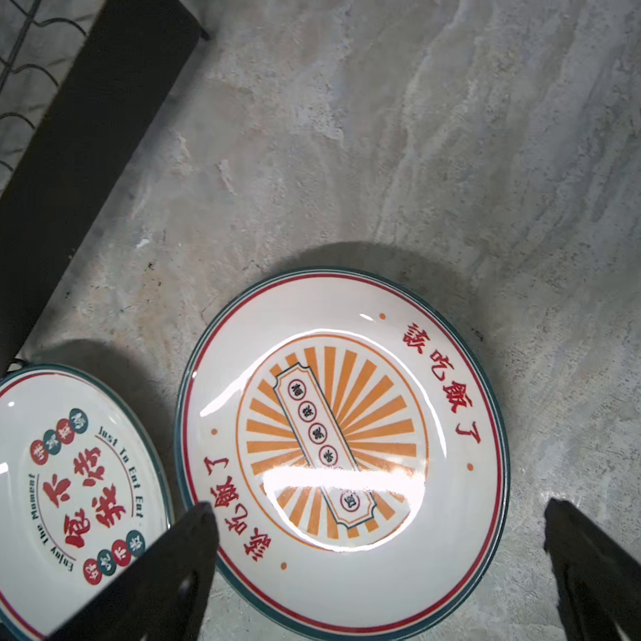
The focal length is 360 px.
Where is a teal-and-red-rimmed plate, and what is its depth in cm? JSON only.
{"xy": [341, 444], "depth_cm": 22.5}
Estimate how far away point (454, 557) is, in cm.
19.8
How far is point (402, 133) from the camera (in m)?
0.220
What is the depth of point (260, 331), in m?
0.232
